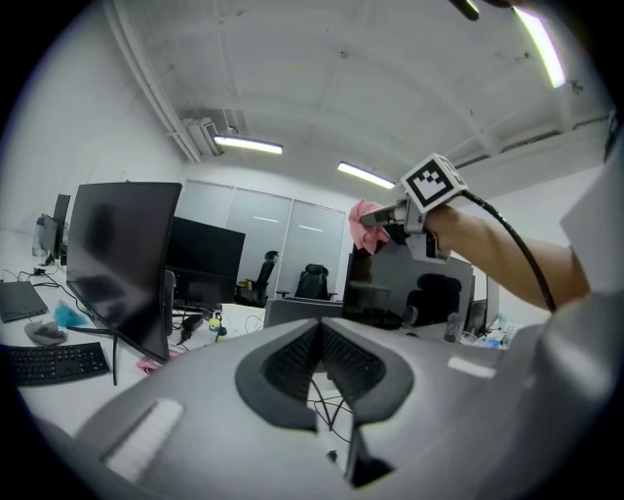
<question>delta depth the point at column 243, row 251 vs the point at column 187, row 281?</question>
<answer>It's 2.00m deeper.</answer>
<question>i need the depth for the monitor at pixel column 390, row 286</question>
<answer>It's roughly 0.32m from the lens.</answer>
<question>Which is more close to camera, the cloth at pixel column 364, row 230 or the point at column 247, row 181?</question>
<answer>It looks like the cloth at pixel column 364, row 230 is nearer.</answer>
